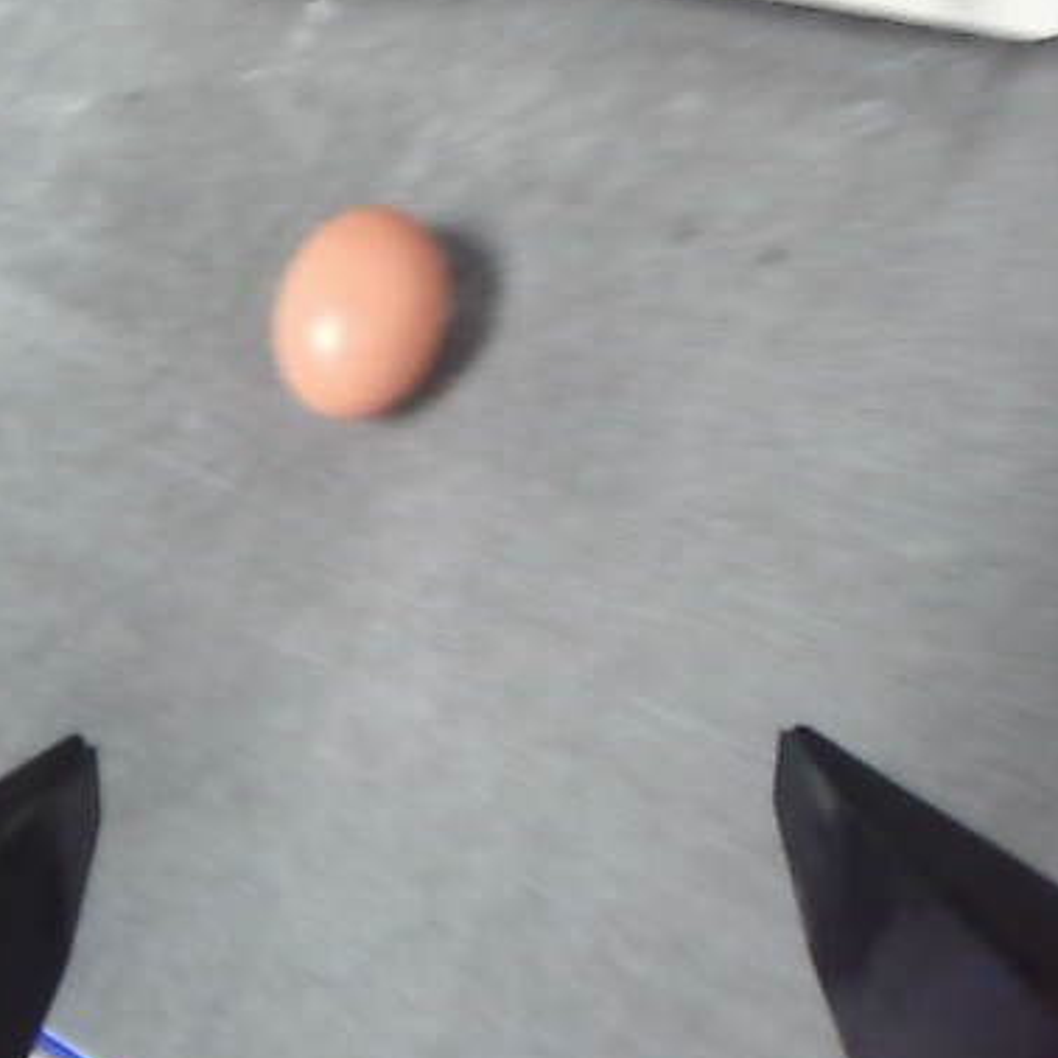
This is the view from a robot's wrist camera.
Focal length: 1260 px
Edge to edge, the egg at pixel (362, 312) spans 4.6 cm.
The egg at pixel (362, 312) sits 31.8 cm from the camera.
